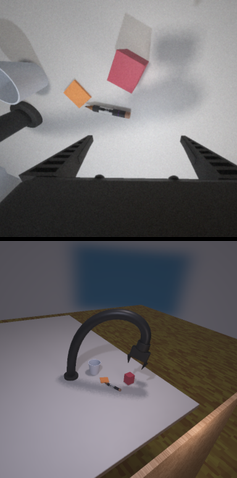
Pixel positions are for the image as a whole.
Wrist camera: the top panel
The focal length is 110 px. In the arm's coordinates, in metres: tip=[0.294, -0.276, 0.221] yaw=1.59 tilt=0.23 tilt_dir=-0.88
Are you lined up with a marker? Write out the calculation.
Marker: at (110, 111)
Going straight down, the gripper lands at: (149, 87)
Offset right in the picture ~ -0.092 m
Offset up in the picture ~ -0.059 m
Picture right, in the arm's axes = (cos(yaw), sin(yaw)) = (cos(1.59), sin(1.59)) = (-0.019, 1.000)
Picture up, in the arm's axes = (-sin(yaw), cos(yaw)) = (-1.000, -0.019)
Move = offset right * picture right + offset up * picture up = -0.092 * (-0.019, 1.000) + (-0.059) * (-1.000, -0.019) = (0.061, -0.091) m
Goal = tip + move = (0.294, -0.276) + (0.061, -0.091) = (0.355, -0.367) m
Distance to move = sqrt(0.061**2 + (-0.091)**2) = 0.110 m
Lined up (within 0.02 m)? 0.110 >= 0.02, so no
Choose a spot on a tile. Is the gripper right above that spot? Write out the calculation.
Tile: at (77, 94)
Going straight down, the gripper lands at: (149, 87)
Offset right in the picture ~ -0.177 m
Offset up in the picture ~ -0.024 m
Picture right, in the arm's axes = (cos(yaw), sin(yaw)) = (cos(1.59), sin(1.59)) = (-0.019, 1.000)
Picture up, in the arm's axes = (-sin(yaw), cos(yaw)) = (-1.000, -0.019)
Move = offset right * picture right + offset up * picture up = -0.177 * (-0.019, 1.000) + (-0.024) * (-1.000, -0.019) = (0.027, -0.177) m
Goal = tip + move = (0.294, -0.276) + (0.027, -0.177) = (0.321, -0.453) m
Distance to move = sqrt(0.027**2 + (-0.177)**2) = 0.179 m
Lined up (within 0.02 m)? 0.179 >= 0.02, so no
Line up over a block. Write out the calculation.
Block: at (126, 70)
Going straight down, the gripper lands at: (149, 87)
Offset right in the picture ~ -0.033 m
Offset up in the picture ~ 0.045 m
Picture right, in the arm's axes = (cos(yaw), sin(yaw)) = (cos(1.59), sin(1.59)) = (-0.019, 1.000)
Picture up, in the arm's axes = (-sin(yaw), cos(yaw)) = (-1.000, -0.019)
Move = offset right * picture right + offset up * picture up = -0.033 * (-0.019, 1.000) + 0.045 * (-1.000, -0.019) = (-0.044, -0.034) m
Goal = tip + move = (0.294, -0.276) + (-0.044, -0.034) = (0.250, -0.310) m
Distance to move = sqrt((-0.044)**2 + (-0.034)**2) = 0.056 m
Lined up before moving (within 0.02 m)? 0.056 >= 0.02, so no
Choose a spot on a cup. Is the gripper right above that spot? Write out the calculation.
Cup: at (17, 73)
Going straight down, the gripper lands at: (149, 87)
Offset right in the picture ~ -0.248 m
Offset up in the picture ~ 0.034 m
Picture right, in the arm's axes = (cos(yaw), sin(yaw)) = (cos(1.59), sin(1.59)) = (-0.019, 1.000)
Picture up, in the arm's axes = (-sin(yaw), cos(yaw)) = (-1.000, -0.019)
Move = offset right * picture right + offset up * picture up = -0.248 * (-0.019, 1.000) + 0.034 * (-1.000, -0.019) = (-0.029, -0.249) m
Goal = tip + move = (0.294, -0.276) + (-0.029, -0.249) = (0.265, -0.525) m
Distance to move = sqrt((-0.029)**2 + (-0.249)**2) = 0.251 m
Lined up (within 0.02 m)? 0.251 >= 0.02, so no
